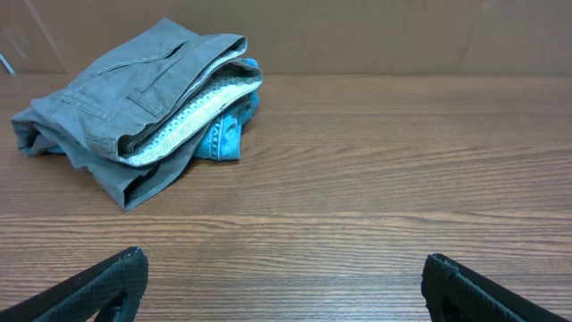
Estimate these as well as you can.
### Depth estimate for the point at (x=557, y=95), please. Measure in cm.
The point at (x=557, y=95) sits about 54.6 centimeters away.

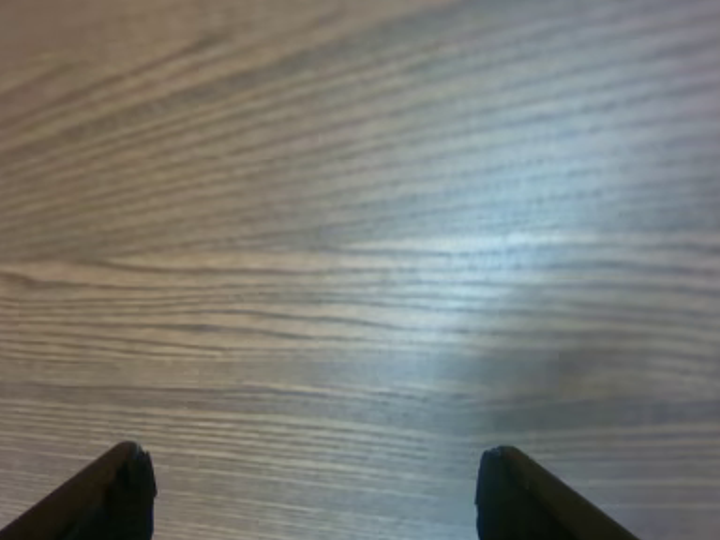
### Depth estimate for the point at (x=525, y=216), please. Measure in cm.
The point at (x=525, y=216) sits about 28.3 centimeters away.

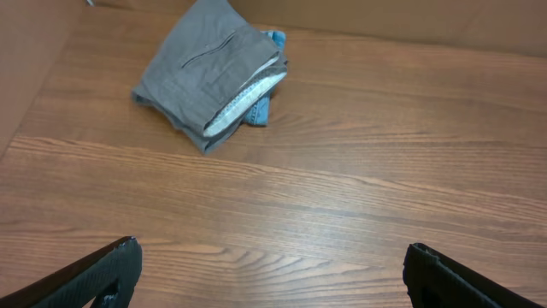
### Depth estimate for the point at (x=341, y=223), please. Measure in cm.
The point at (x=341, y=223) sits about 50.8 centimeters away.

